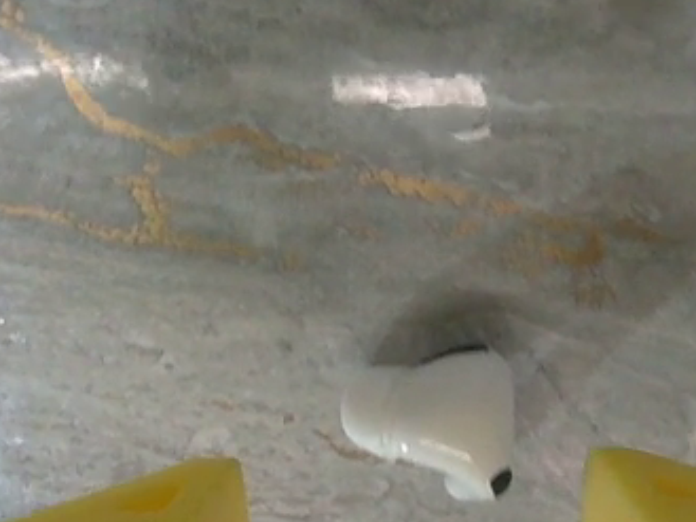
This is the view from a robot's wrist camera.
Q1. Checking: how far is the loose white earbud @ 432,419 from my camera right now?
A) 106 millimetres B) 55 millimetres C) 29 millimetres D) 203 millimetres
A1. A

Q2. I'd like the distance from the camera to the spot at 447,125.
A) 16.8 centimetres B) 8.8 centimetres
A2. B

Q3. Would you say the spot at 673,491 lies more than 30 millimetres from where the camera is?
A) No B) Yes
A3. B

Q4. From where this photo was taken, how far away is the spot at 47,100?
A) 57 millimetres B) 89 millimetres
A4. B

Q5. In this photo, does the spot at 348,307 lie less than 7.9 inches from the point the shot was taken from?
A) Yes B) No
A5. A

